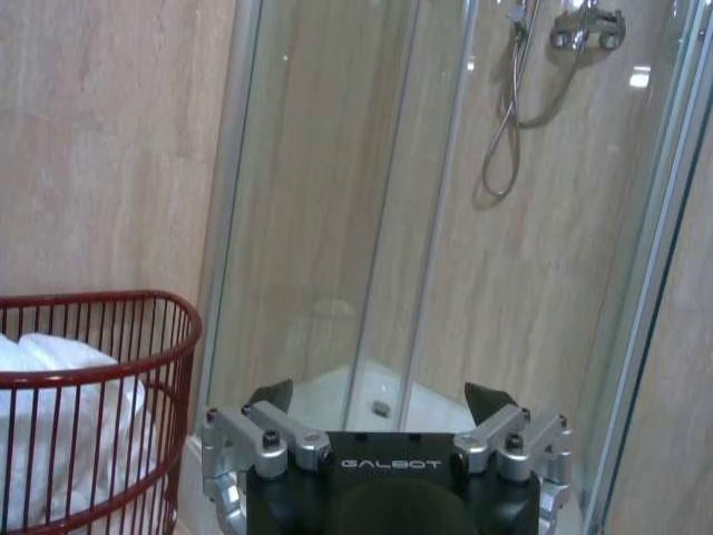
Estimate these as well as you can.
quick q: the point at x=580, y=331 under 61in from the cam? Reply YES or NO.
YES

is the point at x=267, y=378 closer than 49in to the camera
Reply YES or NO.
YES

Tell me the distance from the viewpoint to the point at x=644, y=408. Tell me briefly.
The camera is separated from the point at x=644, y=408 by 40.3in.

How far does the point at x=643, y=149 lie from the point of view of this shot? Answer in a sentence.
The image puts the point at x=643, y=149 at a depth of 36.5in.

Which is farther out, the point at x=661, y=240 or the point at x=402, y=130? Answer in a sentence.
Between the point at x=661, y=240 and the point at x=402, y=130, the greater distance from the camera belongs to the point at x=661, y=240.

